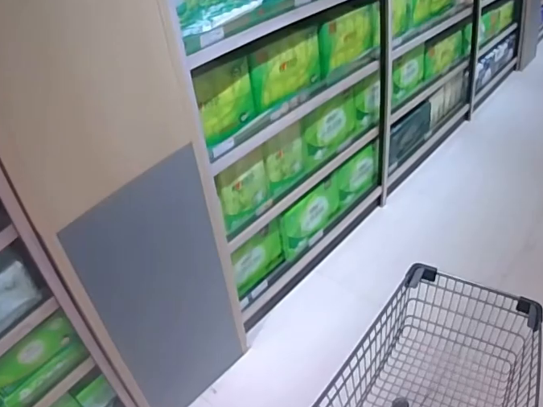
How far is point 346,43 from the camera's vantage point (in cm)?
189.3

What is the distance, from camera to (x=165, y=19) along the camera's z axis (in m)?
1.15

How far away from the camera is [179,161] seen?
1319 millimetres

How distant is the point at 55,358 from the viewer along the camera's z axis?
1366 mm

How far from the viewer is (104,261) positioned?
1.25 meters

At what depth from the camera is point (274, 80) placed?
1.70m

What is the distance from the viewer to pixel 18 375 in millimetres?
1275
